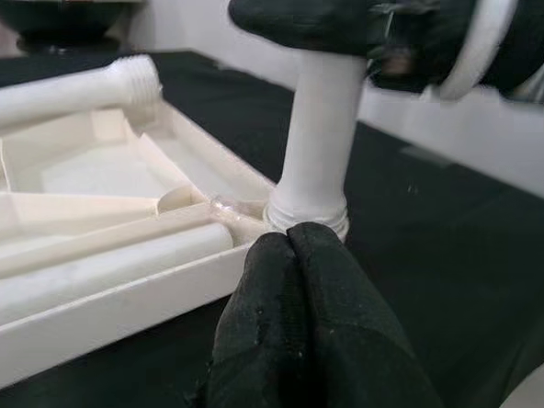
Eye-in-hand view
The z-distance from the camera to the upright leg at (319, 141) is 22.0 centimetres.
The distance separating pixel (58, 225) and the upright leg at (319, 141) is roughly 21.0 centimetres.
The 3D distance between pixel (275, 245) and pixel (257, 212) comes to 18.3 centimetres.
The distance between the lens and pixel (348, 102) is 20.7 centimetres.
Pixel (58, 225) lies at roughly 28.2 centimetres from the camera.
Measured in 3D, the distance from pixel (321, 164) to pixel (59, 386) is 18.6 centimetres.
